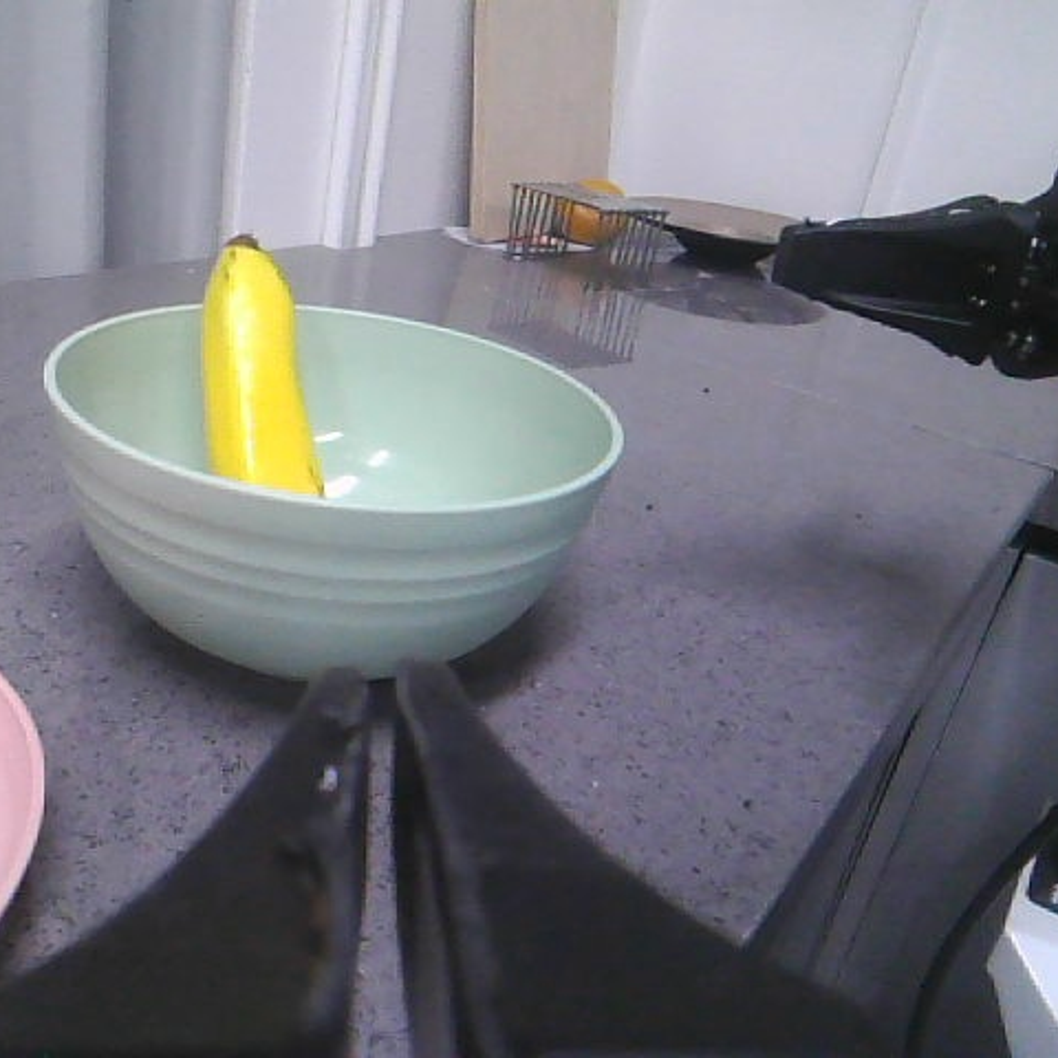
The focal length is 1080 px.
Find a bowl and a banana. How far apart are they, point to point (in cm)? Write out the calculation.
Bowl: pixel (470, 457), depth ≈ 45.3 cm
Banana: pixel (258, 428), depth ≈ 41.0 cm
Difference across the image ≈ 8.4 cm
Depth difference = 45.3 − 41.0 = 4.3 cm
Total distance = √(difference across the image² + depth difference²) = √(8.4² + 4.3²) = 9.4 cm
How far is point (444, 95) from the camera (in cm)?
103.5
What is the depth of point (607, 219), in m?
1.17
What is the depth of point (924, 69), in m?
1.10
